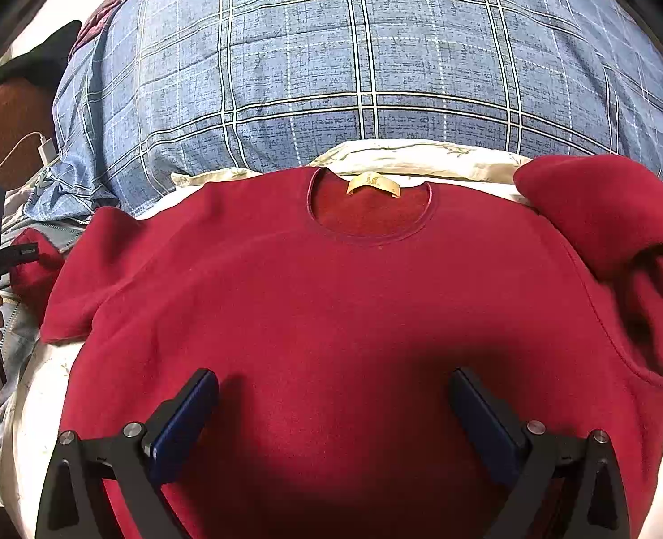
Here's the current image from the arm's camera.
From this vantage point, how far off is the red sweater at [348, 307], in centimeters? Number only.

12.7

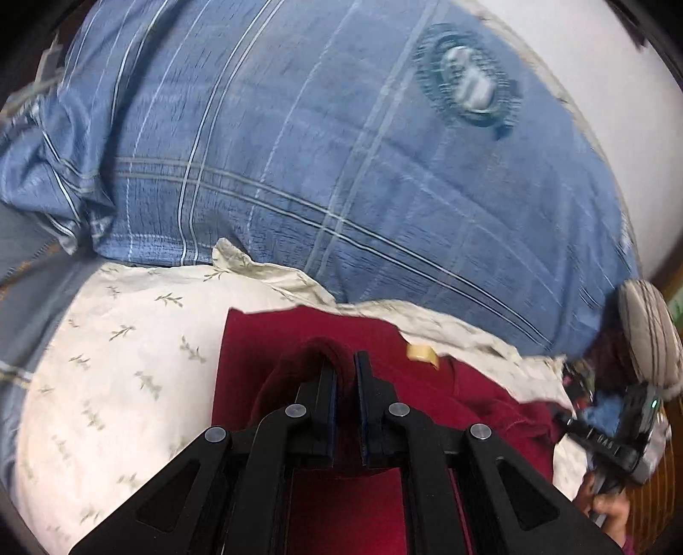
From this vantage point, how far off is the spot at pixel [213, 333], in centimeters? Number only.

19.9

